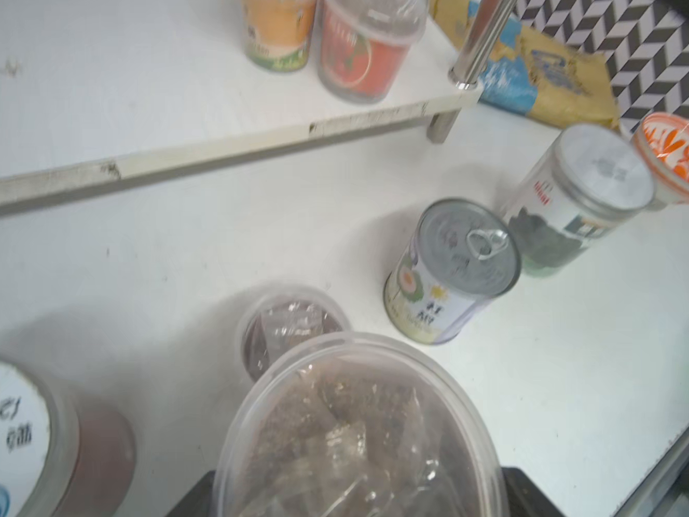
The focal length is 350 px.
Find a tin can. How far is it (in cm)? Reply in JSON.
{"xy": [457, 269], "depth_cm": 22.4}
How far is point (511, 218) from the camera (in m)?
0.32
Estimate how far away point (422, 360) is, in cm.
12.2
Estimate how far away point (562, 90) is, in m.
0.45
